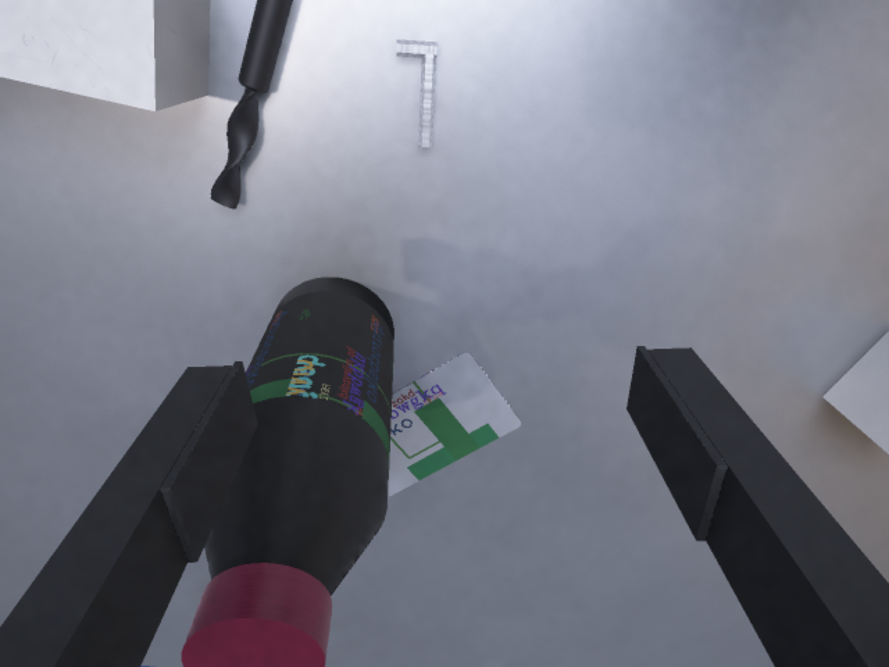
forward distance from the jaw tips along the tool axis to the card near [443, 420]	12 cm.
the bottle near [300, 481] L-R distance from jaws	Left by 4 cm.
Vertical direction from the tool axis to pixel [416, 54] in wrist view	Up.
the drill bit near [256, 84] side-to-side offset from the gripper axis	Left by 6 cm.
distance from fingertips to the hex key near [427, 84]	12 cm.
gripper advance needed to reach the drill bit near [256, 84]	11 cm.
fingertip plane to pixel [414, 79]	12 cm.
